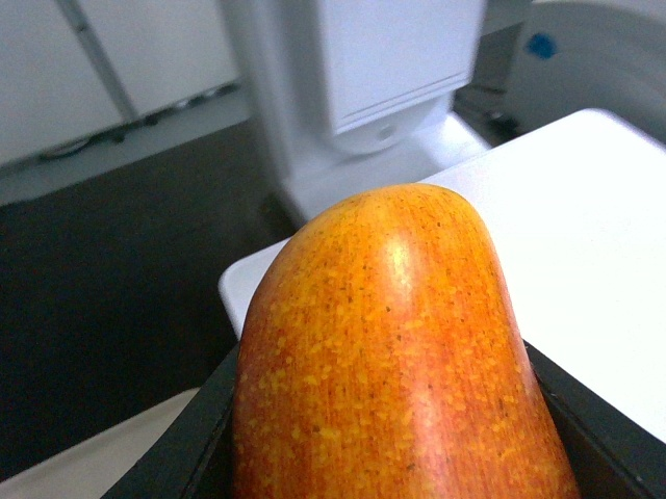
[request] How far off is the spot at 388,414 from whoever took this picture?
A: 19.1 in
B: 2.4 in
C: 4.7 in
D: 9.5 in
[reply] B: 2.4 in
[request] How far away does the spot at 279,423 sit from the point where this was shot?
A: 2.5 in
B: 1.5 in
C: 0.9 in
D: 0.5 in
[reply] A: 2.5 in
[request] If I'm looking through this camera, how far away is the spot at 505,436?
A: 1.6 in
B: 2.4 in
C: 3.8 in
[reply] B: 2.4 in
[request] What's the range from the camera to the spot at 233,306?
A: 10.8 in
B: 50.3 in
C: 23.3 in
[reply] A: 10.8 in
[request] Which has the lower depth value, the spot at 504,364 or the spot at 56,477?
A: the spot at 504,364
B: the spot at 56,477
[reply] A: the spot at 504,364
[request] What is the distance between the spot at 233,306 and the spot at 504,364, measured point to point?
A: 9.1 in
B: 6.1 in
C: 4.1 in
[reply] A: 9.1 in
